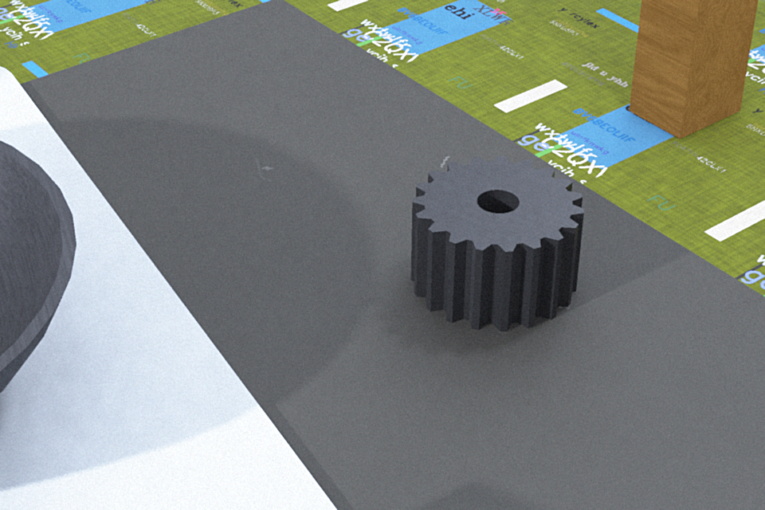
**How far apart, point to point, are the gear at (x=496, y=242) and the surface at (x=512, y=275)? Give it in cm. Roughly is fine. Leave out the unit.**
1

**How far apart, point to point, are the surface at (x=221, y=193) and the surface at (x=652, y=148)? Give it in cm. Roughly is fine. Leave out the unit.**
159

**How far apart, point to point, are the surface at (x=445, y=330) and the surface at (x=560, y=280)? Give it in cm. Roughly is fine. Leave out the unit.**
3

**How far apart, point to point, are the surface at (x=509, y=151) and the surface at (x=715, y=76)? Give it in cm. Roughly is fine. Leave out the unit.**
158

